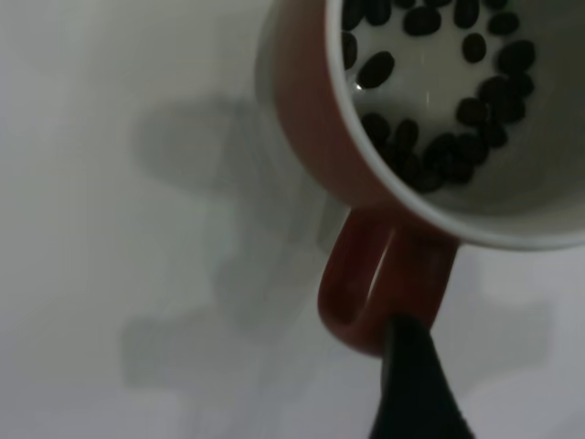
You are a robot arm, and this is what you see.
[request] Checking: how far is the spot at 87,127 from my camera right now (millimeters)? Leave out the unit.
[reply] 187
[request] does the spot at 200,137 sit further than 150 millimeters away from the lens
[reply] yes
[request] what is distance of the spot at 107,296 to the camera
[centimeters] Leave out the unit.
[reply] 19.4
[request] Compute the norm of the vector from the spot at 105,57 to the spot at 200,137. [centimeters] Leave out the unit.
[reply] 3.9
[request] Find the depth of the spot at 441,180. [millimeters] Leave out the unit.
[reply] 196
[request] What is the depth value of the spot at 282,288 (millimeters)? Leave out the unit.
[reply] 198
